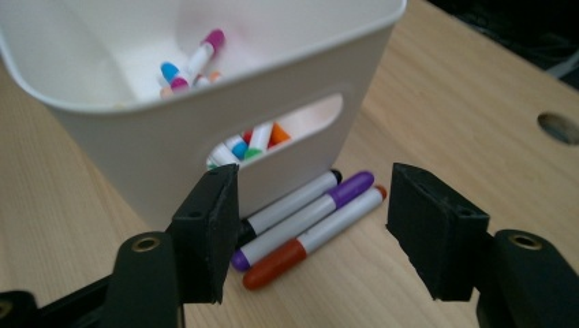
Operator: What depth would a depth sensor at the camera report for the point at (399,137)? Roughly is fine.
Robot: Roughly 0.30 m.
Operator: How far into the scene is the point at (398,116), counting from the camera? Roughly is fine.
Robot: Roughly 0.32 m.
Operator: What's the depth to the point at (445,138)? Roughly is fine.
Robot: Roughly 0.30 m.
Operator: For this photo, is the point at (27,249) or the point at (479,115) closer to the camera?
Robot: The point at (27,249).
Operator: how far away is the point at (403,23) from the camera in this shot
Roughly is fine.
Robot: Roughly 0.42 m.
